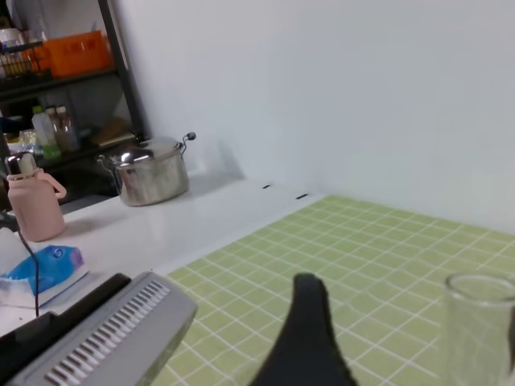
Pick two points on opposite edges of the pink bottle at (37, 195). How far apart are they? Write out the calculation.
True size ~ 21.9 cm
Opposite edges: (22, 152), (52, 236)
Apparent size = sqrt((52 - 22)**2 + (236 - 152)**2) = 89 px
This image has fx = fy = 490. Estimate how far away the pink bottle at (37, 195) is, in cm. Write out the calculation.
Distance = focal length * true size / apparent size = 490 * 21.9 / 89 = 120.6 cm
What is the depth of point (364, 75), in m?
0.935
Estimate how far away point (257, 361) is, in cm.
59.4
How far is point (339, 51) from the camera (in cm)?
96.9
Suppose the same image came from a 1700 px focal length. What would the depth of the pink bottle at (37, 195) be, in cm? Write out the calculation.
Distance = focal length * true size / apparent size = 1700 * 21.9 / 89 = 418.3 cm
